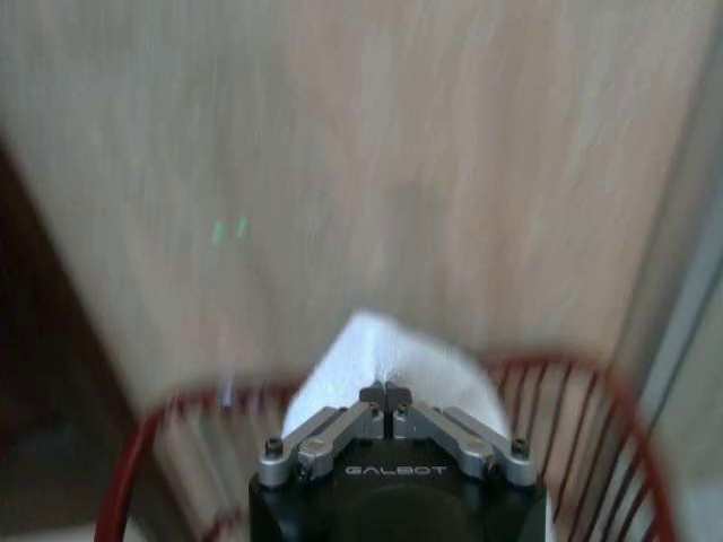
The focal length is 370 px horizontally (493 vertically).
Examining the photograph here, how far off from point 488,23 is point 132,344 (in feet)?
1.108

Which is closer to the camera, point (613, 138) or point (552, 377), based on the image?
point (613, 138)

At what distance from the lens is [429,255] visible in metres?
0.296

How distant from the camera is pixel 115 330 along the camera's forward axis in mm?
314

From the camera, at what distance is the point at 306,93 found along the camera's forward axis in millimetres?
242

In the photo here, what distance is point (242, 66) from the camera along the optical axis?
233mm

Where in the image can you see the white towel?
[367,353]

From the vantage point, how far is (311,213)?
0.911ft

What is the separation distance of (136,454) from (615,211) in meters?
0.405

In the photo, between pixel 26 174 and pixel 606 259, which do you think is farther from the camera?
pixel 606 259

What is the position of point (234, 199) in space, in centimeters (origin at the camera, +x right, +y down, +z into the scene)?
(-9.8, -4.4, 27.0)

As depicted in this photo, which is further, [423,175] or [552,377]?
[552,377]

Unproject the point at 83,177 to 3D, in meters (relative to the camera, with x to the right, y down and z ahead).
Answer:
(-0.201, -0.053, 0.257)

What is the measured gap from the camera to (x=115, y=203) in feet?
0.875

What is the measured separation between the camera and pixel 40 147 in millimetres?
246

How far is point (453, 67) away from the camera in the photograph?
9.37 inches

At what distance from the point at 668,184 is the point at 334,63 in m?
0.252
